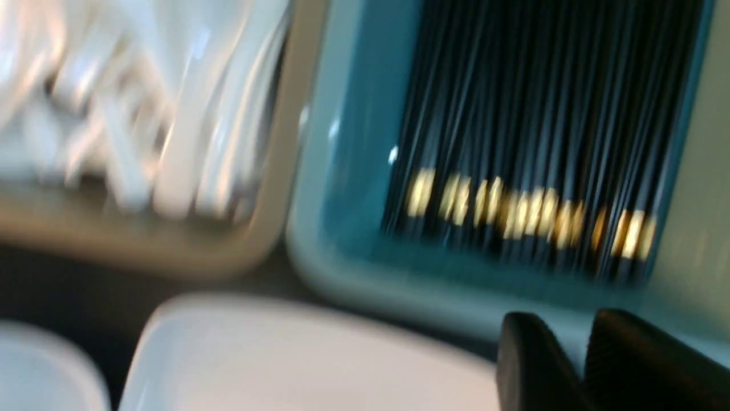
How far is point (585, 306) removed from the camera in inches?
9.87

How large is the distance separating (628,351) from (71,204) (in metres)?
0.241

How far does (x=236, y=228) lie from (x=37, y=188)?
107 millimetres

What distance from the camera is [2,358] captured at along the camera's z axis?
0.993 ft

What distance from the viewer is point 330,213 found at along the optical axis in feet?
0.729

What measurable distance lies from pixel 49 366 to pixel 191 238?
15.9 centimetres

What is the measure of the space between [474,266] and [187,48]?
0.173 metres

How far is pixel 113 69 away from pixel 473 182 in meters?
0.188

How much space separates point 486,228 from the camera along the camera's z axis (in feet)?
0.941

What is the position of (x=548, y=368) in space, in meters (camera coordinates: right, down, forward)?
(0.028, 0.025, 0.085)

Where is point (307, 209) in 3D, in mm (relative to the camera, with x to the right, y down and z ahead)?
(-28, -2, 215)

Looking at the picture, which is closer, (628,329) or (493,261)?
(628,329)

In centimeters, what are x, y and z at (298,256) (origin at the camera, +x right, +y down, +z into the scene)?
(-3.2, 1.7, 21.6)

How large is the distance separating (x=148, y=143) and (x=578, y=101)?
8.86 inches

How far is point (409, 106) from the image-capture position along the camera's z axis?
28.6cm

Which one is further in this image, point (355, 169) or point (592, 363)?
point (355, 169)

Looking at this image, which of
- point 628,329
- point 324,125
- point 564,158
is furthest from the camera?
point 564,158

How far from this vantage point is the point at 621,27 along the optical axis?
0.939 feet

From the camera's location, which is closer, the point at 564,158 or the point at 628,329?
the point at 628,329

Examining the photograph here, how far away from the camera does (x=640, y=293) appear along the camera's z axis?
0.282 m

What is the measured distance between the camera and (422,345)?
0.285m

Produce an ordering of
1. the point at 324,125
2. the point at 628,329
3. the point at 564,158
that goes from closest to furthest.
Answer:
the point at 628,329 < the point at 324,125 < the point at 564,158

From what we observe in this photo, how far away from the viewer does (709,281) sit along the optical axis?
27.9cm
